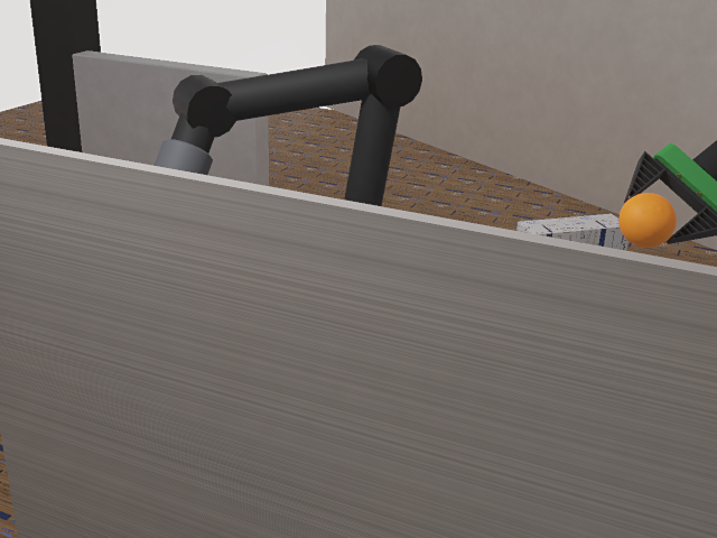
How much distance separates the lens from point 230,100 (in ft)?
4.050

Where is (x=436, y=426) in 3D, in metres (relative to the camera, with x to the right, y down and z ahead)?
(0.082, 0.165, 0.921)

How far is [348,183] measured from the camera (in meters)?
1.295

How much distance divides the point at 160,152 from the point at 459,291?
0.559 m

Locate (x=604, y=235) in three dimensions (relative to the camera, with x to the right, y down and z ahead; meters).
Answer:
(0.392, -0.053, 1.399)

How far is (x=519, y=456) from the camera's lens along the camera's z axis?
89.1cm

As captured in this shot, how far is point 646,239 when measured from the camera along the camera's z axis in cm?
104.6

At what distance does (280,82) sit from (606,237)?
57.4cm

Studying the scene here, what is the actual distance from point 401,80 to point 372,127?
79mm

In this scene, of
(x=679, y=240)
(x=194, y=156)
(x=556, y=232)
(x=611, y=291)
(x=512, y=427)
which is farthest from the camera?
(x=556, y=232)

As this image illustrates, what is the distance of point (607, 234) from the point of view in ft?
4.594

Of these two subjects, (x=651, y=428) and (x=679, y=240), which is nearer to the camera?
(x=651, y=428)

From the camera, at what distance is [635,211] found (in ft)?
3.427

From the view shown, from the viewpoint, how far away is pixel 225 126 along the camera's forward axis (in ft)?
4.091

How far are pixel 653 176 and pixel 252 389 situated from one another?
557 mm

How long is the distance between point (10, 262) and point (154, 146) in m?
1.656

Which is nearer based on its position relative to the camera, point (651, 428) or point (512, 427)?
point (651, 428)

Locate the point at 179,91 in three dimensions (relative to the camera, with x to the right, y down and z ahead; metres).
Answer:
(-0.256, -0.255, 1.257)

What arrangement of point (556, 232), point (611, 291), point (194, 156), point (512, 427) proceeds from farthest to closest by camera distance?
point (556, 232)
point (194, 156)
point (512, 427)
point (611, 291)

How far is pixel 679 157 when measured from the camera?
3.598 ft

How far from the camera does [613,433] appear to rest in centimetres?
83.7

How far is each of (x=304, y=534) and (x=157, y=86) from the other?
186.2cm

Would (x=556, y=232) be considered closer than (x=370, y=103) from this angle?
No
